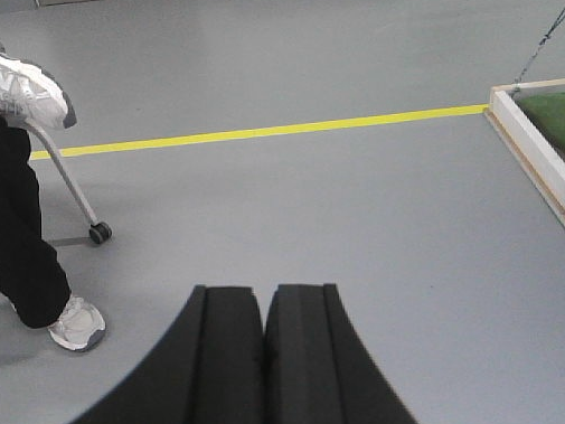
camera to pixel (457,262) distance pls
I'd say 52.8 inches.
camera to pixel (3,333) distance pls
I'd say 51.6 inches.
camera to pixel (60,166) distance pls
I'd say 55.8 inches.
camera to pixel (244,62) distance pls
I'd say 93.9 inches.
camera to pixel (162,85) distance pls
I'd say 90.0 inches.
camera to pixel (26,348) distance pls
I'd say 50.1 inches.
